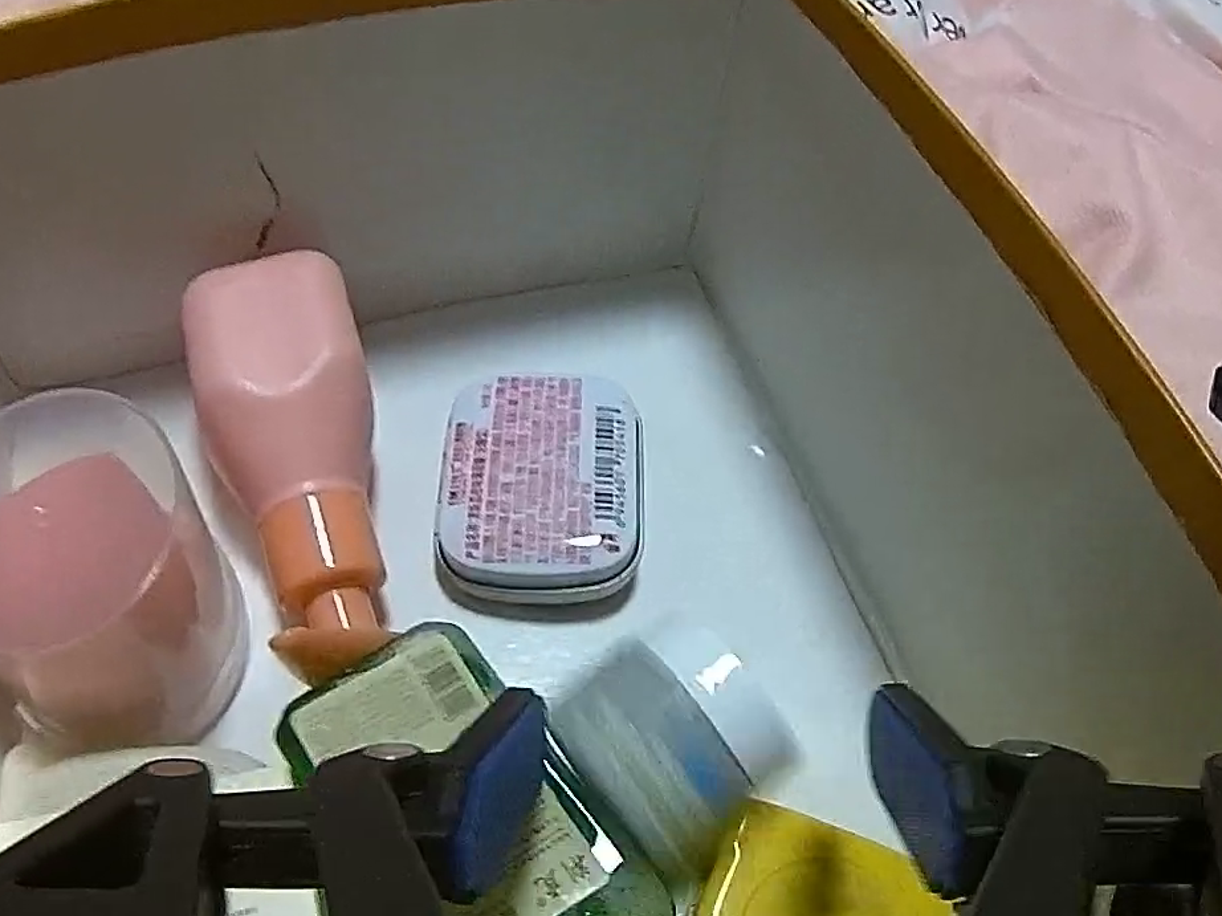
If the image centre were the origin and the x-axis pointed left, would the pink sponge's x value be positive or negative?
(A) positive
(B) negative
A
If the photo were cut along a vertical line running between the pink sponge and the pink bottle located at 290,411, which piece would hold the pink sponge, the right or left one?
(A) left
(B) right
A
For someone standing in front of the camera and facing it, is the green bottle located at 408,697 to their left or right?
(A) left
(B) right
B
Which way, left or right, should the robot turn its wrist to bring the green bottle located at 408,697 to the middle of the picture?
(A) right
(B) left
B
